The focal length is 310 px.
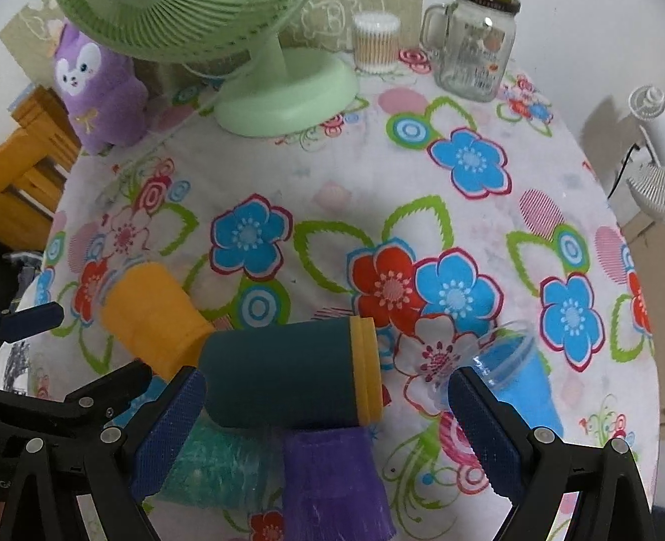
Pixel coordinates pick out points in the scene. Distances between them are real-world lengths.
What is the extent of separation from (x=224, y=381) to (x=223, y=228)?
0.145 m

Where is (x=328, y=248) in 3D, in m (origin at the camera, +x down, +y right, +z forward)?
(-0.017, -0.003, 0.242)

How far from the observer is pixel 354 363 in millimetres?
154

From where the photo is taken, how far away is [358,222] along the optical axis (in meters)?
0.250

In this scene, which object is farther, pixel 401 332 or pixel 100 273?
pixel 100 273

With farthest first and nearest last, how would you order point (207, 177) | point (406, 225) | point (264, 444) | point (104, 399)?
point (207, 177) → point (406, 225) → point (264, 444) → point (104, 399)

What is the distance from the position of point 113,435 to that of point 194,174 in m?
0.284

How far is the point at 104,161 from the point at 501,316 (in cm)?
50.3

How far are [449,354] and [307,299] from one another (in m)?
0.112

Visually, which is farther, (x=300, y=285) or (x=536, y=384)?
(x=300, y=285)

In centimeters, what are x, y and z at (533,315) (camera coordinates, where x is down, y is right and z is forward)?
(3.4, 16.1, 20.7)

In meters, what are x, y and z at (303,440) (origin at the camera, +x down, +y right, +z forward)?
(0.091, -0.015, 0.147)

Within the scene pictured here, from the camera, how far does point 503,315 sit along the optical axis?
0.687ft

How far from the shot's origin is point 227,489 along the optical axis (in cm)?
13.4

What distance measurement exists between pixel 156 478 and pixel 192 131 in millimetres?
362

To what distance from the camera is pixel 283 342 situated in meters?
0.166

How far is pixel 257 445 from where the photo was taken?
15.9 cm

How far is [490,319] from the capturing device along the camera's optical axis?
0.688 ft

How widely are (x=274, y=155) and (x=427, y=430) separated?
274mm

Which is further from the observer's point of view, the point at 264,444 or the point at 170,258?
the point at 170,258

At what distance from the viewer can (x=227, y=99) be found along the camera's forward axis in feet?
0.991

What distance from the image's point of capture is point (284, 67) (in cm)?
28.8

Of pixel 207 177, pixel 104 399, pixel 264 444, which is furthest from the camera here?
pixel 207 177
